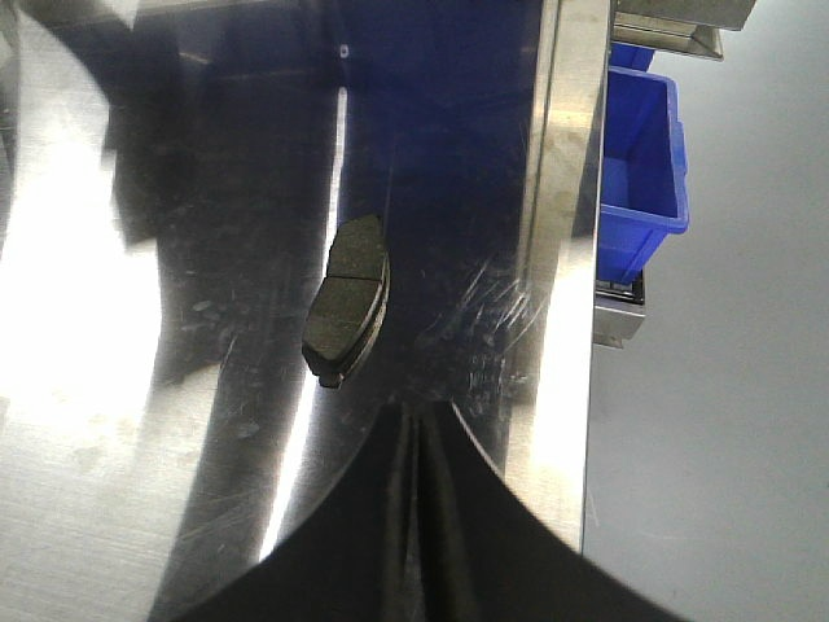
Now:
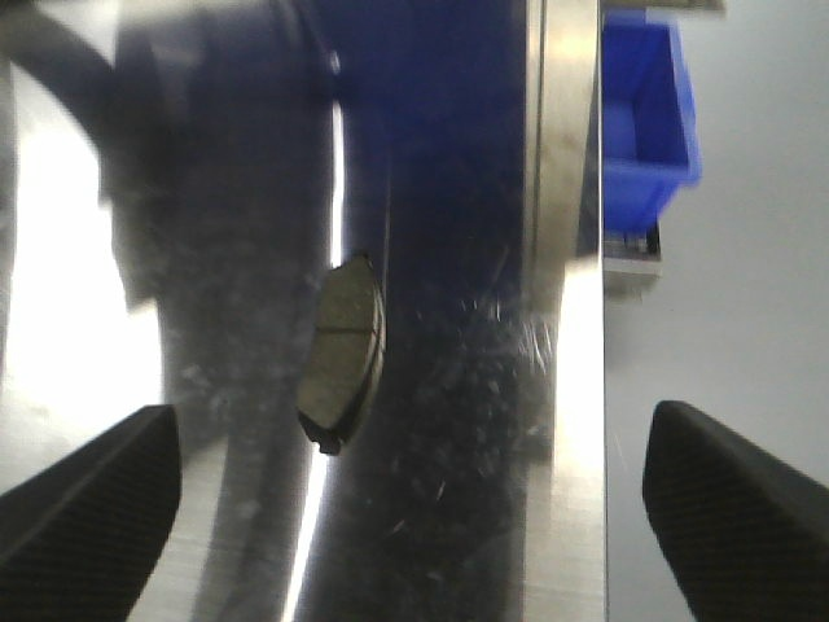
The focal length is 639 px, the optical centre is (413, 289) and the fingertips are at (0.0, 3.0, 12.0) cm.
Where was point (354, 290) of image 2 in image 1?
[365, 244]
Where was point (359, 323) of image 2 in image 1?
[368, 272]
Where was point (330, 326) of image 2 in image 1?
[340, 272]
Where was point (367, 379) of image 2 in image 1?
[370, 323]
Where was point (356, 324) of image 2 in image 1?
[365, 273]
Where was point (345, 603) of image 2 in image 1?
[333, 513]
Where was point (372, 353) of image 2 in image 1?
[377, 300]
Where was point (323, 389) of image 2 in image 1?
[329, 326]
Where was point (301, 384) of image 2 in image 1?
[308, 321]
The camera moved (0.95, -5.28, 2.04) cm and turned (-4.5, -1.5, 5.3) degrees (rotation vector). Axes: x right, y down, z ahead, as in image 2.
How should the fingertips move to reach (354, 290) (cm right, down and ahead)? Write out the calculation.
Match in image 1: (365, 244)
Lens distortion: small
Without the rotation = (365, 244) rotated by (4.5, 1.5, -5.3) degrees = (375, 197)
Disparity in y = 197 - 290 = -93 px
Pixels from centre = 197 - 289 = -92 px
Depth = (focal length * move down - pixels from centre * move ahead) / disparity = (639 * (-5.28) - (-92) * 2.04) / (-93) = (-3373.92 - (-187.68)) / (-93) = -3186.24 / (-93) = 34.3 cm
Right of the camera = (x - centre x) * depth / focal length = (354 - 413) * 34.3 / 639 = -3.2 cm
Down from the camera = (y - centre y) * depth / focal length = (290 - 289) * 34.3 / 639 = 0.1 cm
Offset = (right, down, depth) - fingertips = (-3.2, 0.1, 34.3) - (0.0, 3.0, 12.0) = (-3.2, -2.9, 22.3) cm
If I closed now, would that point be between the fingertips? no
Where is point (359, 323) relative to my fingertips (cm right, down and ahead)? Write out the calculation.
Match in image 1: (368, 272)
Lens distortion: small
Without the rotation = (368, 272) rotated by (4.5, 1.5, -5.3) degrees = (381, 225)
Disparity in y = 225 - 323 = -98 px
Pixels from centre = 225 - 289 = -64 px
Depth = (focal length * move down - pixels from centre * move ahead) / disparity = (639 * (-5.28) - (-64) * 2.04) / (-98) = (-3373.92 - (-130.56)) / (-98) = -3243.36 / (-98) = 33.1 cm
Right of the camera = (x - centre x) * depth / focal length = (359 - 413) * 33.1 / 639 = -2.8 cm
Down from the camera = (y - centre y) * depth / focal length = (323 - 289) * 33.1 / 639 = 1.8 cm
Offset = (right, down, depth) - fingertips = (-2.8, 1.8, 33.1) - (0.0, 3.0, 12.0) = (-2.8, -1.2, 21.1) cm
If I closed now, would that point be between the fingertips? no
